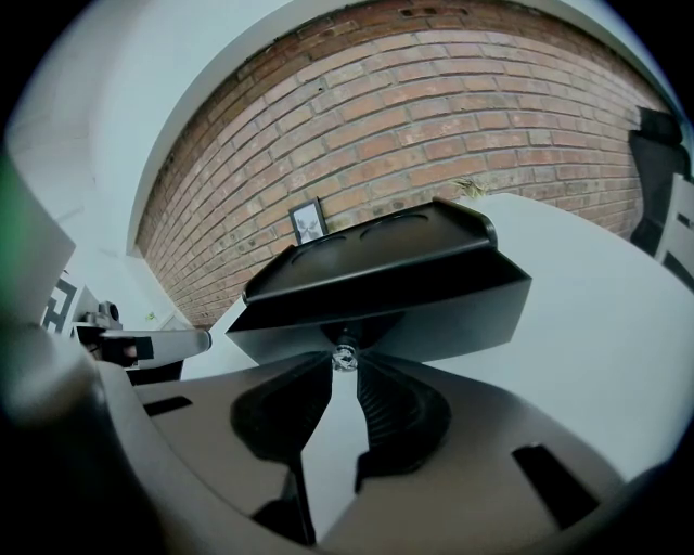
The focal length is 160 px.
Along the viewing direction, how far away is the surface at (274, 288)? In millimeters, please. 157 millimeters
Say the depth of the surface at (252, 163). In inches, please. 17.1 inches
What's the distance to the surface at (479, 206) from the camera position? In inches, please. 10.6 inches
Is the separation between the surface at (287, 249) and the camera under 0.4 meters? yes
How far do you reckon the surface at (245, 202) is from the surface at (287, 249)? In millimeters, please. 445 millimeters
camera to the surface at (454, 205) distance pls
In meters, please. 0.137 meters
